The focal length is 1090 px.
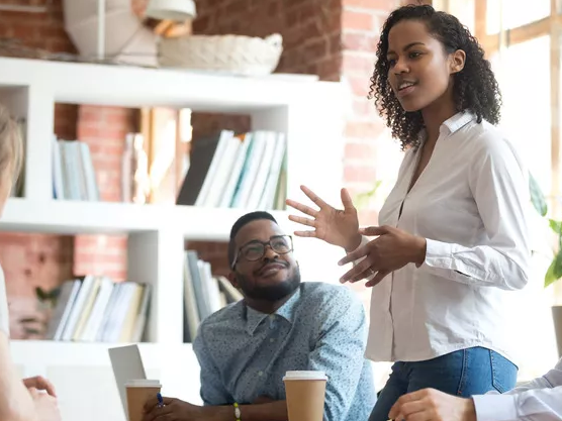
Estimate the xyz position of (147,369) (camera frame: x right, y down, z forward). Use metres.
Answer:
(-0.47, 0.56, 3.86)

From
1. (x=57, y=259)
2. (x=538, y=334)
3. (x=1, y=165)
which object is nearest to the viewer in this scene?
(x=1, y=165)

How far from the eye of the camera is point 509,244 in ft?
6.96

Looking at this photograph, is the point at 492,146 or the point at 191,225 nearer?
the point at 492,146

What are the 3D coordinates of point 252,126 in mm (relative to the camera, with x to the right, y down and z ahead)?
(-117, -340, 4416)

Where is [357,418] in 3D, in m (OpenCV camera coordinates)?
(0.20, 0.55, 2.87)

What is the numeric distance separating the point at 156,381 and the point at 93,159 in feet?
14.4

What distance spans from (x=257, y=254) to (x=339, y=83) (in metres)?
1.35

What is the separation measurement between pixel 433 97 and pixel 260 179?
1812mm

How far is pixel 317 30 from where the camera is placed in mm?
4457

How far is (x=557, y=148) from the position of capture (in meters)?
3.65

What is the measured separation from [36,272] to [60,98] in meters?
2.58

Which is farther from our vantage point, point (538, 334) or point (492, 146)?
point (538, 334)

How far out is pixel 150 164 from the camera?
22.2 feet

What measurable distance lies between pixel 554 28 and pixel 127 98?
1561 mm

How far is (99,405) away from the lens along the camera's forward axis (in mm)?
3828

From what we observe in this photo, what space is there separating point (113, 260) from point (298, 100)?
271 cm

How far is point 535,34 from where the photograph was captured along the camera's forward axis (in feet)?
12.5

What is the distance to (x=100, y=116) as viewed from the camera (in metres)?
6.59

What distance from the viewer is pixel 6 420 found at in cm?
160

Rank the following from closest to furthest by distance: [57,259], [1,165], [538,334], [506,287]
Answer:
[1,165] < [506,287] < [538,334] < [57,259]

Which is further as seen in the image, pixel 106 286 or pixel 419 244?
pixel 106 286

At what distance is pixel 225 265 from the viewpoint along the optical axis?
16.6 feet
